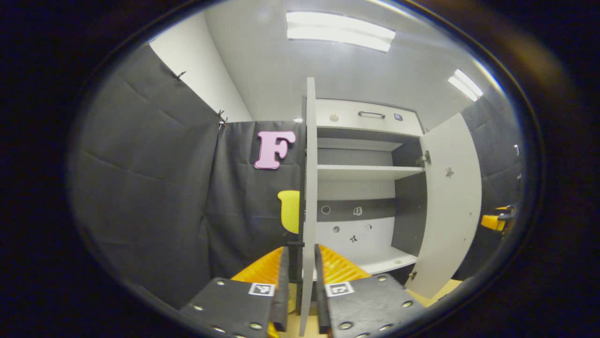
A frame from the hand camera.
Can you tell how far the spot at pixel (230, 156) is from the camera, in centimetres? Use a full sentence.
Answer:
Looking through the camera, the spot at pixel (230, 156) is about 83.2 centimetres away.
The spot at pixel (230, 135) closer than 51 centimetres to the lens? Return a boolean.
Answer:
false
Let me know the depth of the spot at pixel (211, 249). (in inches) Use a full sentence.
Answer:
The spot at pixel (211, 249) is at a depth of 27.1 inches.
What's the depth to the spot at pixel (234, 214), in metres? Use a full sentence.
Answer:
The spot at pixel (234, 214) sits 0.739 metres from the camera.
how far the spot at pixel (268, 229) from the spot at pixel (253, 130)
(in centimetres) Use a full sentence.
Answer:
The straight-line distance between the spot at pixel (268, 229) and the spot at pixel (253, 130) is 66.8 centimetres.
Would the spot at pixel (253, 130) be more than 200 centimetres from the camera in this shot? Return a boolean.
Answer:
false
